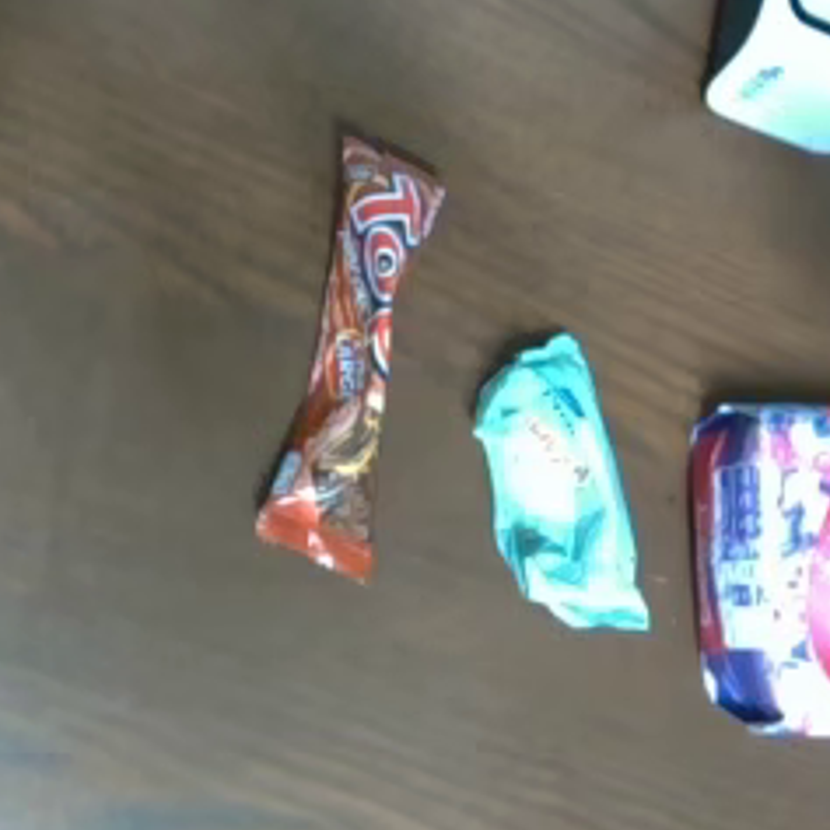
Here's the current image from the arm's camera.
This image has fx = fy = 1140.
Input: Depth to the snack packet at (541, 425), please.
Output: 468 mm.
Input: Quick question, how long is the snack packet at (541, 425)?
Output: 114 mm.
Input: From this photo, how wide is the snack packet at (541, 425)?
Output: 52 mm.
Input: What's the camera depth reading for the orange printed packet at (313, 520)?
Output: 453 mm.
